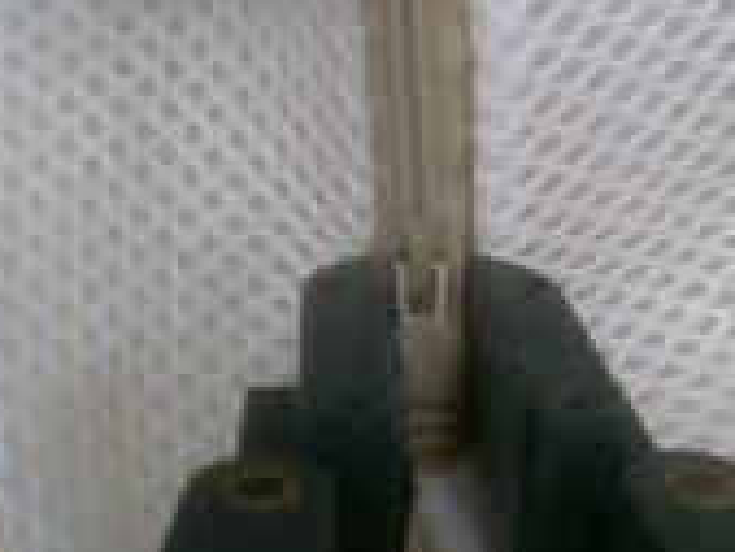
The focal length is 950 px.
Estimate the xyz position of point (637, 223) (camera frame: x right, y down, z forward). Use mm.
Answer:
(33, -6, 116)

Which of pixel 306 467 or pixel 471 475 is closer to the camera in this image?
pixel 306 467

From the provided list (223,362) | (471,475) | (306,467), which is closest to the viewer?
(306,467)

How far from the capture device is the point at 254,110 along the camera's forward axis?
0.12 metres

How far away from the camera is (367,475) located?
7.0 cm

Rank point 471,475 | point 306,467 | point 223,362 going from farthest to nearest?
point 223,362, point 471,475, point 306,467

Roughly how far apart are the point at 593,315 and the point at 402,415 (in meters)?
0.05

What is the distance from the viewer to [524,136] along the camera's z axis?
0.10m

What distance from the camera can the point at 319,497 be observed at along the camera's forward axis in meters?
0.06

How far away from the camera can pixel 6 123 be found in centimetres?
12.5

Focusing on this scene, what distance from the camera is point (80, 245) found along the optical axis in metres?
0.12

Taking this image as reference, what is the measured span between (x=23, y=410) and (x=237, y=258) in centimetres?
3.5

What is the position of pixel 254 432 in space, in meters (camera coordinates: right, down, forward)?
(-0.009, 0.012, 0.075)

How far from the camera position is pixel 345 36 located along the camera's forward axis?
0.10 metres

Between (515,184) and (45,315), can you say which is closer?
(515,184)

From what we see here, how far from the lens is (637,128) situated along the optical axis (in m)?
0.11

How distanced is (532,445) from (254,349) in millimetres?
49

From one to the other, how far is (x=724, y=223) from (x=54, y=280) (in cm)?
8.9

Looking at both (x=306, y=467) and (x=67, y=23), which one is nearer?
(x=306, y=467)

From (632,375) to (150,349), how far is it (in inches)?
2.40

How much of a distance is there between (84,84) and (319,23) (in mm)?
34

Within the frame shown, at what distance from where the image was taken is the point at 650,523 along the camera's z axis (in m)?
0.06

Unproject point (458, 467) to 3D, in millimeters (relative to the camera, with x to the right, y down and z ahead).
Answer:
(9, 19, 93)
